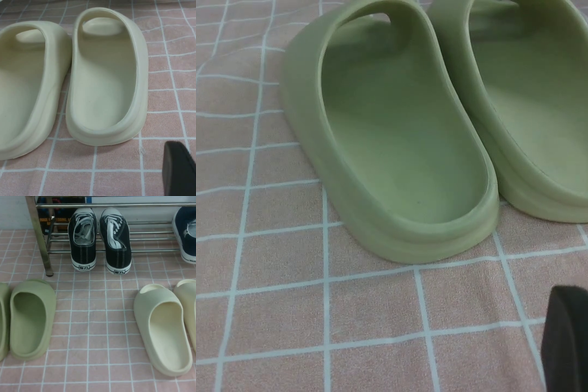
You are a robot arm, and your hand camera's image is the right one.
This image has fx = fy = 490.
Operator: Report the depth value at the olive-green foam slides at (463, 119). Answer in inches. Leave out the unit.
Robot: 11.6
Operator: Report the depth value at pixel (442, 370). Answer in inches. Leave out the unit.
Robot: 8.7
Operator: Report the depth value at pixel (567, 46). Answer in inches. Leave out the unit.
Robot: 13.5
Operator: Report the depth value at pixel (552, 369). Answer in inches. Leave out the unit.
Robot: 4.3
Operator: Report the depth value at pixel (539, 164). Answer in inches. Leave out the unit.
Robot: 11.2
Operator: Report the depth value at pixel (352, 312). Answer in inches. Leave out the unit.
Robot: 9.6
